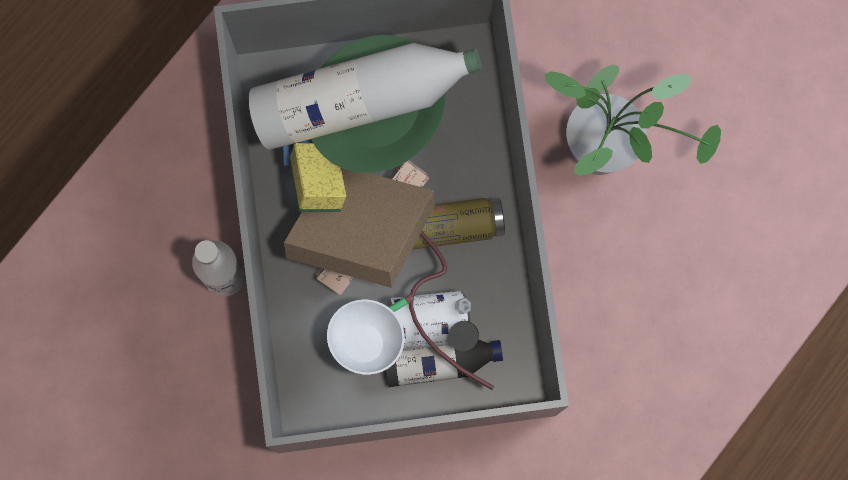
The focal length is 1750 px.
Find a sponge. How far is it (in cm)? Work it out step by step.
Position in the image: (316, 180)
Opposite edges: (311, 143), (323, 211)
Apparent size = √((323 − 311)² + (211 − 143)²) = 69 px
Physical size ≈ 9.8 cm
Distance from the camera = focal length × physical size / apparent size = 1750 × 9.8 / 69 = 248.6 cm
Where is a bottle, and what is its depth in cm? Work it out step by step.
Position in the image: (355, 92)
Opposite edges: (252, 120), (479, 59)
Apparent size = √((479 − 252)² + (120 − 59)²) = 235 px
Physical size ≈ 31.6 cm
Distance from the camera = focal length × physical size / apparent size = 1750 × 31.6 / 235 = 235.3 cm
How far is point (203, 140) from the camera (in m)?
2.570
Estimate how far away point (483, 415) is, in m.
2.288
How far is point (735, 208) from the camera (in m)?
2.559
